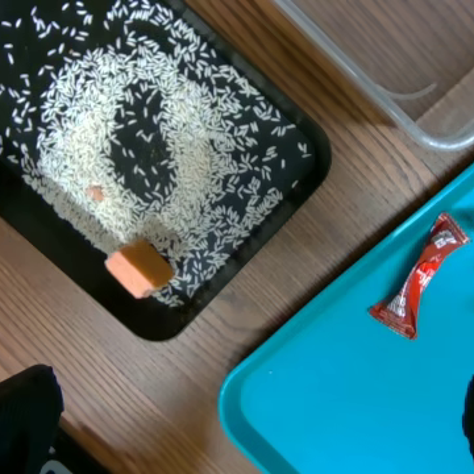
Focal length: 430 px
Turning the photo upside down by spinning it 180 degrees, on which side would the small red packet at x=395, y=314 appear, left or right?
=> Left
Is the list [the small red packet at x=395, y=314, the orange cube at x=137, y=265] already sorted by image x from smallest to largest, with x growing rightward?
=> No
